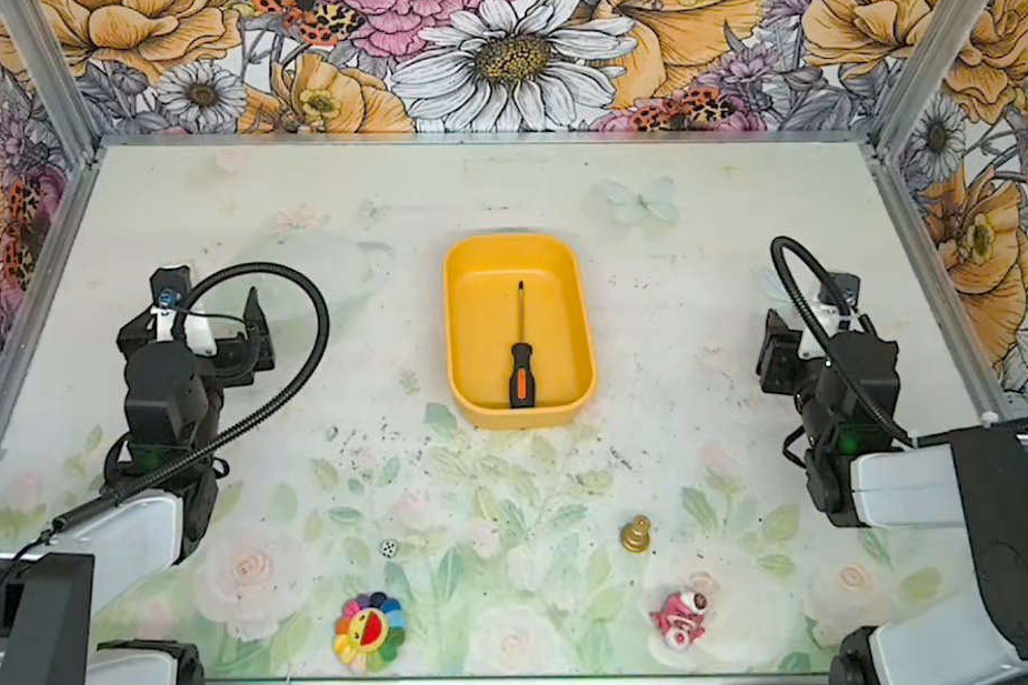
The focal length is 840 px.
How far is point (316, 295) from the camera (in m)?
0.720
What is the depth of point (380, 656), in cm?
78.5
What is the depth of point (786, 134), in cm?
129.2
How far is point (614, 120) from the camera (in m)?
1.268
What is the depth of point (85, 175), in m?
1.257
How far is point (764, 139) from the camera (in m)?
1.282
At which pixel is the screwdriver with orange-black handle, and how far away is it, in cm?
(522, 394), 94.4 cm
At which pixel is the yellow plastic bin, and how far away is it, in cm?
(482, 299), 105.4 cm
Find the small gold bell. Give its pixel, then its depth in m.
(635, 537), 0.850 m
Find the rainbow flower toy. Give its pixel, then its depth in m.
(370, 628), 0.799 m
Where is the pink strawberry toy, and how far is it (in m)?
(680, 616), 0.778 m
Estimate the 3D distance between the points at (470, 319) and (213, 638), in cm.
43.6
